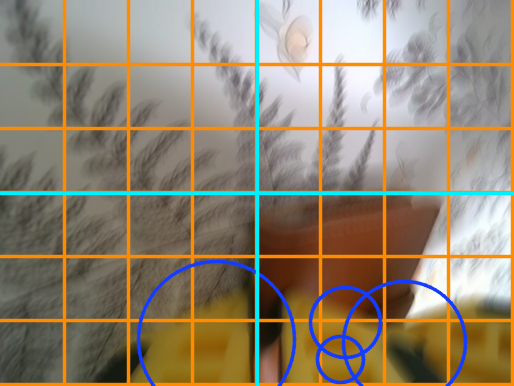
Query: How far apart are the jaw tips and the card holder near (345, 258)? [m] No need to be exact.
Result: 0.03 meters
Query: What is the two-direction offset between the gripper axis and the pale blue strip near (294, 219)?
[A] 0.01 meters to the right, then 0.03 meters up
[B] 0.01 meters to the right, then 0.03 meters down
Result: A
